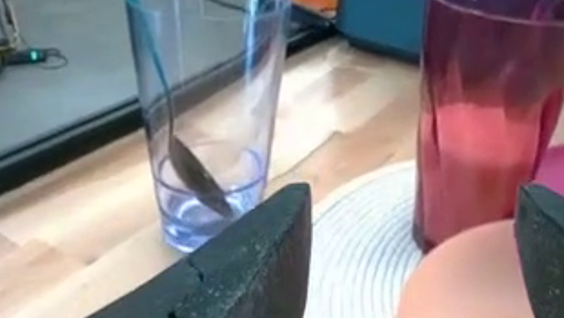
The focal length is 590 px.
farther from lens, the point at (248, 189) or the point at (24, 44) ... point at (24, 44)
distance camera to the spoon seen at (199, 178) (mm) ... 335
the point at (399, 266) vs the point at (479, 19) closest ... point at (479, 19)
true distance the spoon seen at (199, 178) to the point at (432, 220) (mm) ... 136
depth order the point at (133, 233) vs the point at (466, 106) - farther ... point at (133, 233)
the point at (432, 220) camera range (mm) ... 346
